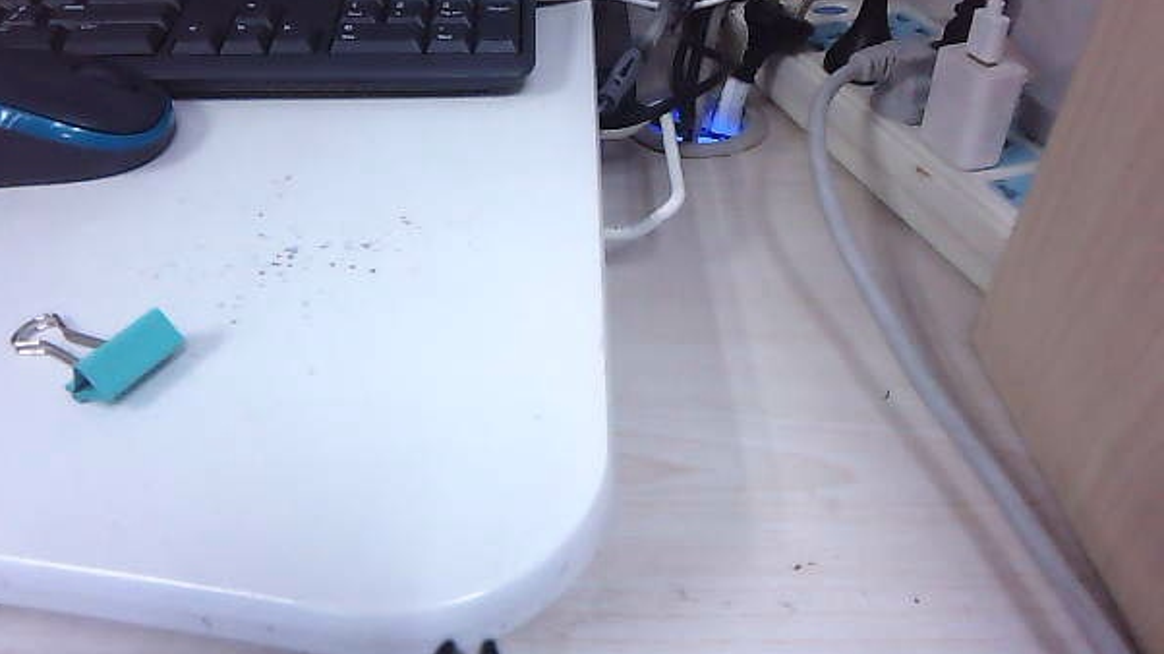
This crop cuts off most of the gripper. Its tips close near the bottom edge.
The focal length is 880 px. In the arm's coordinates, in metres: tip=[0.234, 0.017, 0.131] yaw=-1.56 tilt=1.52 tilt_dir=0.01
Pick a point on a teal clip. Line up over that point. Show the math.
Teal clip: pixel (115, 353)
Spot straight below the gripper: below the picture
Error right in the picture ≈ -0.106 m
Error up in the picture ≈ 0.116 m
Picture right, in the arm's axes = (cos(yaw), sin(yaw)) = (cos(-1.56), sin(-1.56)) = (0.011, -1.000)
Picture up, in the arm's axes = (-sin(yaw), cos(yaw)) = (1.000, 0.011)
Move = error right × picture right + error up × picture up = -0.106 × (0.011, -1.000) + 0.116 × (1.000, 0.011) = (0.115, 0.107) m
Goal = tip + move = (0.234, 0.017) + (0.115, 0.107) = (0.349, 0.124) m
Length of the move = √(0.115² + 0.107²) = 0.157 m
Lined up already (within 0.02 m)? 0.157 ≥ 0.02, so no
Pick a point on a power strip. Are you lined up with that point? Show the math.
Power strip: pixel (915, 142)
Spot straight below the gripper: below the picture
Error right in the picture ≈ 0.158 m
Error up in the picture ≈ 0.306 m
Picture right, in the arm's axes = (cos(yaw), sin(yaw)) = (cos(-1.56), sin(-1.56)) = (0.011, -1.000)
Picture up, in the arm's axes = (-sin(yaw), cos(yaw)) = (1.000, 0.011)
Move = error right × picture right + error up × picture up = 0.158 × (0.011, -1.000) + 0.306 × (1.000, 0.011) = (0.308, -0.155) m
Goal = tip + move = (0.234, 0.017) + (0.308, -0.155) = (0.542, -0.138) m
Length of the move = √(0.308² + (-0.155)²) = 0.345 m
Lined up (within 0.02 m)? 0.345 ≥ 0.02, so no
